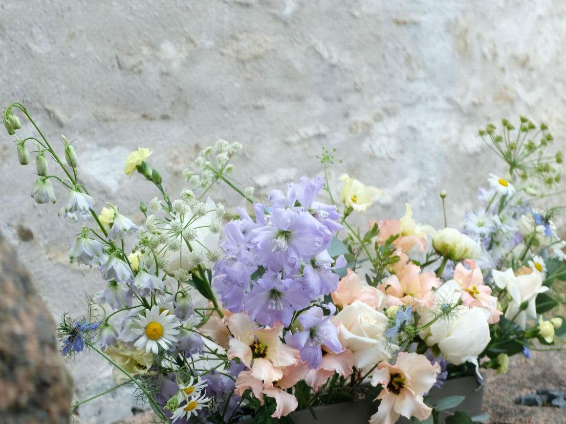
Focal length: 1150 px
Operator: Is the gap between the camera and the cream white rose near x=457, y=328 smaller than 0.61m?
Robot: no
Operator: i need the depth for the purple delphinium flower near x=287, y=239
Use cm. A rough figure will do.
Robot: about 96cm
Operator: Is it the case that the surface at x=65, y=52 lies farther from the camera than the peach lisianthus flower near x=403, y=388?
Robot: yes
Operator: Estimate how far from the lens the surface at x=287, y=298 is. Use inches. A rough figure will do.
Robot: about 39in
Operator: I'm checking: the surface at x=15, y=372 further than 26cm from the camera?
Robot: yes
